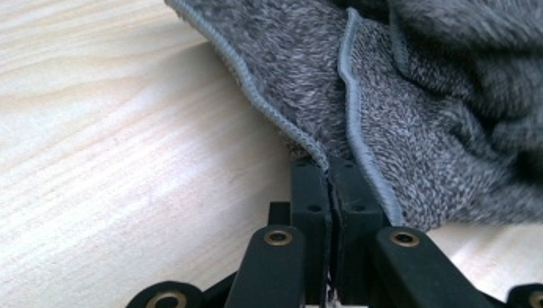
**Question:** Which of the spot at (222,297) and the spot at (72,154) is at the front, depth-wise?
**Answer:** spot at (222,297)

**Question:** Say the depth of the spot at (69,128). Use cm. Digits only.
**Answer:** 13.3

**Question:** How far away from the viewer does the spot at (372,230) sit? Use cm. Digits only.
**Answer:** 7.5

**Question:** Checking: how far is the spot at (372,230) from the spot at (222,297)? Use cm. Digits only.
**Answer:** 3.5

**Question:** What's the depth to the spot at (512,101)? Use cm. Digits only.
**Answer:** 11.0

